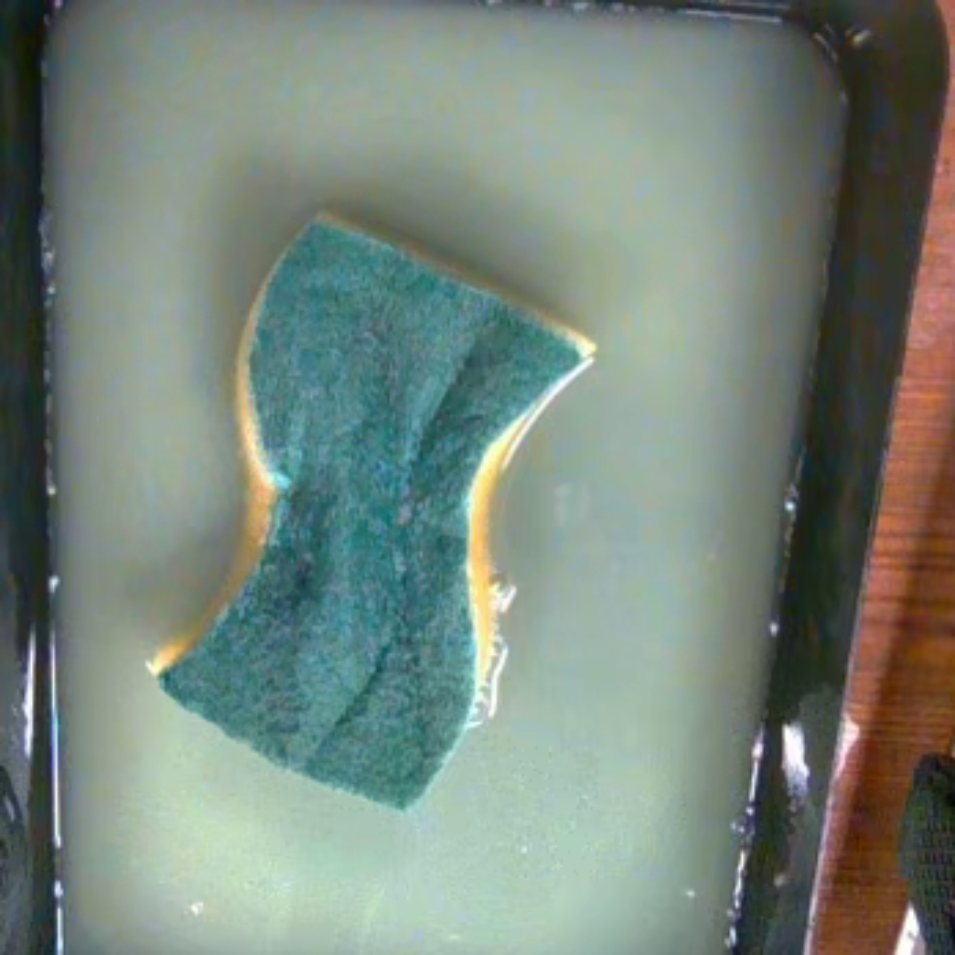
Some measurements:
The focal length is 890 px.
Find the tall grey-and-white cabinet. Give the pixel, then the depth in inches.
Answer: tall grey-and-white cabinet not found
